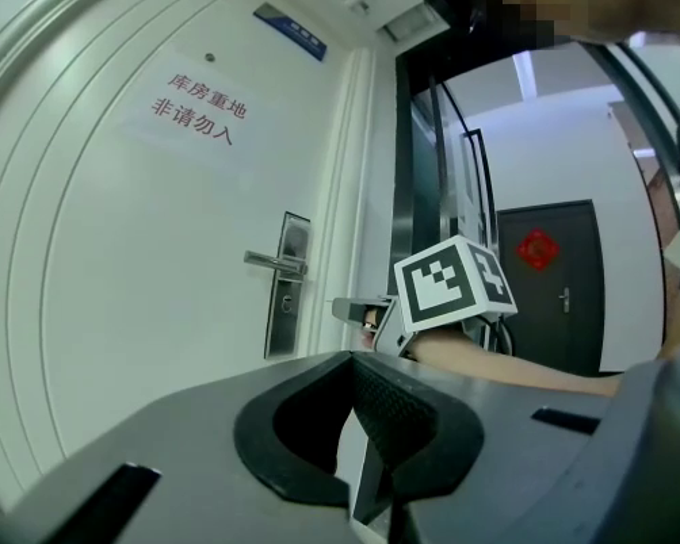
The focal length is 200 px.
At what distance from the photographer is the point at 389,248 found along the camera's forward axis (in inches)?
26.66

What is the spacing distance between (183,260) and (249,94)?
1.353 ft

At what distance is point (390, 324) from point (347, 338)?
0.36 metres

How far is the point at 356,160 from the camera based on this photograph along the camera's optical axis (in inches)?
21.52

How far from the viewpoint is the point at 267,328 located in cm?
42.4

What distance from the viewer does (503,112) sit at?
2484mm

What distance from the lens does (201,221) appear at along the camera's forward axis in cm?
33.2

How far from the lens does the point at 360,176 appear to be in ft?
1.81

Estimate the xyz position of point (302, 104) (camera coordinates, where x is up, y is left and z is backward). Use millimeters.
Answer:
(469, 109, -465)

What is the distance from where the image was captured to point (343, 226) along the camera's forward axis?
0.52 metres

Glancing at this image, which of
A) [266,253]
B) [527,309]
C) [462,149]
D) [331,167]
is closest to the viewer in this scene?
[266,253]

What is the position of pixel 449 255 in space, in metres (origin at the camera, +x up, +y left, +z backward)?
(0.012, -0.085, -0.148)

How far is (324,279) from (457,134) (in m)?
1.14

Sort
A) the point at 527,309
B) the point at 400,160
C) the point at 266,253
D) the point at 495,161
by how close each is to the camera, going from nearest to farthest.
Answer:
1. the point at 266,253
2. the point at 400,160
3. the point at 527,309
4. the point at 495,161

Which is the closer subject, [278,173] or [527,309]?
[278,173]

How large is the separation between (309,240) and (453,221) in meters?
0.47

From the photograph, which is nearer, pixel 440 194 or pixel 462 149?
pixel 440 194

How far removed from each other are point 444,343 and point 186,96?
23.25 inches

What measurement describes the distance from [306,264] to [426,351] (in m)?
0.37

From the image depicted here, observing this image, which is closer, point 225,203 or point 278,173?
point 225,203

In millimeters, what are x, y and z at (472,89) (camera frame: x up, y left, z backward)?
(3351, -2460, -2521)

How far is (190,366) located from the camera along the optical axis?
12.50 inches

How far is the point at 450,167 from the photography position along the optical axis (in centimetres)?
63.6
